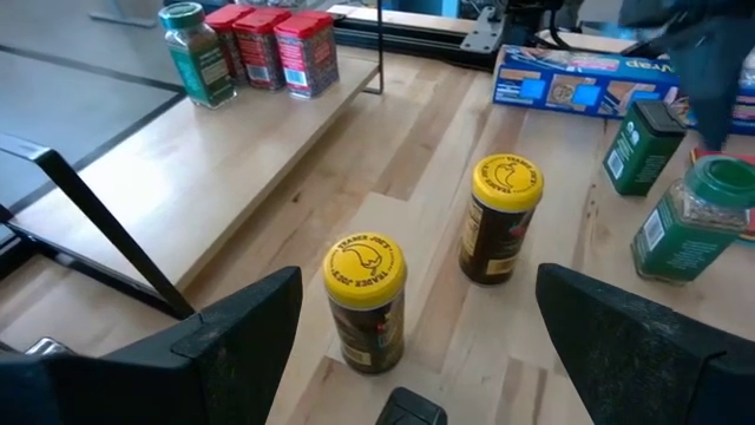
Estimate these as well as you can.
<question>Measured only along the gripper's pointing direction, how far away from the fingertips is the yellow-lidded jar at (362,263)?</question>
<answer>99 mm</answer>
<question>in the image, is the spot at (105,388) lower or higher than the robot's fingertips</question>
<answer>lower</answer>
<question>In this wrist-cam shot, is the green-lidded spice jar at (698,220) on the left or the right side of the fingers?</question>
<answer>right</answer>
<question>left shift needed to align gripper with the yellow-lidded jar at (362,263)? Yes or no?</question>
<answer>yes</answer>
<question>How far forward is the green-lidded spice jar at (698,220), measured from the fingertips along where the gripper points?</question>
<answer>159 mm</answer>
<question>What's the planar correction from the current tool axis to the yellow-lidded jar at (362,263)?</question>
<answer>20 mm to the left, 44 mm down</answer>
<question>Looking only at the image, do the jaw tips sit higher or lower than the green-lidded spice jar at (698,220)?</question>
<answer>lower</answer>
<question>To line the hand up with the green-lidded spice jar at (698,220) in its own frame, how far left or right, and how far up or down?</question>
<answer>218 mm to the right, 40 mm down</answer>
